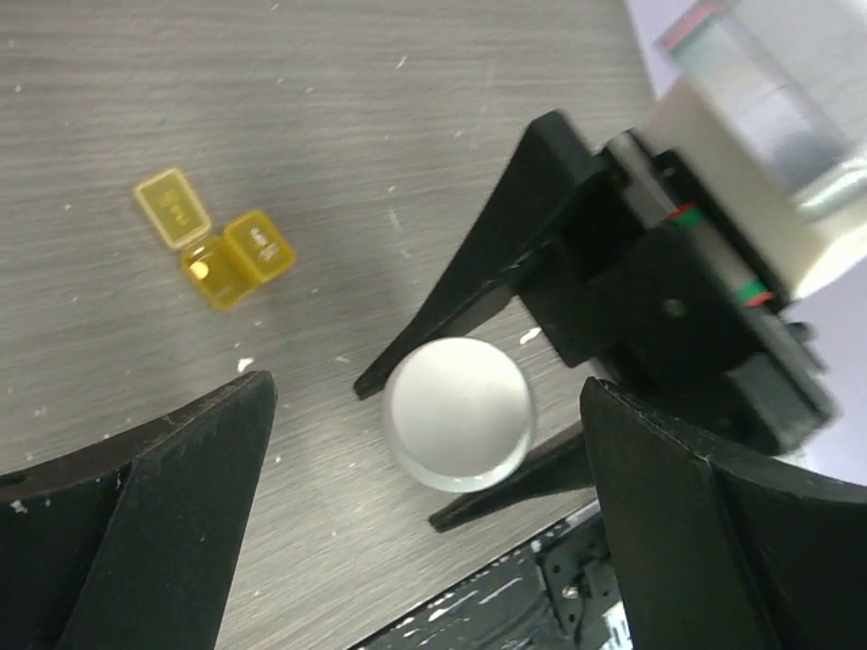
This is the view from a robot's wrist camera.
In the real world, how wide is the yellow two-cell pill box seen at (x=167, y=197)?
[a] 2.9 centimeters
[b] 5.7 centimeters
[a] 2.9 centimeters
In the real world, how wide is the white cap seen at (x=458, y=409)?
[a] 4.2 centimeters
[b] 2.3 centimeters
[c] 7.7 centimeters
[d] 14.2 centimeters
[a] 4.2 centimeters
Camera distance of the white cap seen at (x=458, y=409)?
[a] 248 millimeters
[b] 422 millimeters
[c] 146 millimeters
[c] 146 millimeters
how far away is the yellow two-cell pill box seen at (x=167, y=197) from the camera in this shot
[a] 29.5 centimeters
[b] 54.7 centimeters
[a] 29.5 centimeters
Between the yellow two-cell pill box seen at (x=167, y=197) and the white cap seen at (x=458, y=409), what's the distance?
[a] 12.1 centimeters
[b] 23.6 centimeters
[b] 23.6 centimeters
